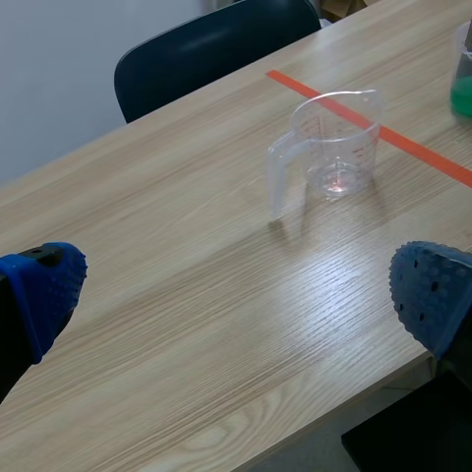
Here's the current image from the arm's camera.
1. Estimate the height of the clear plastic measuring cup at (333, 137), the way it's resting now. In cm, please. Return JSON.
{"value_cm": 8.3}
